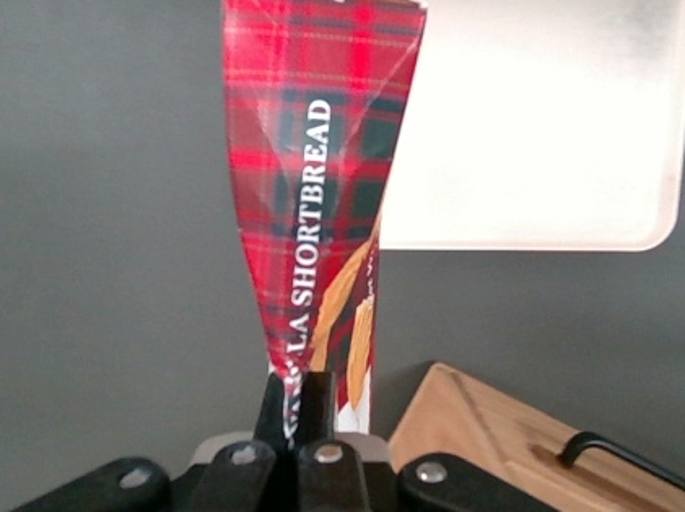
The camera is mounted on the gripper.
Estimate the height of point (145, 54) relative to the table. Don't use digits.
Zero centimetres
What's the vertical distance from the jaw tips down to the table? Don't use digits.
Thirty-nine centimetres
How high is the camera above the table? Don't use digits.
Fifty-four centimetres
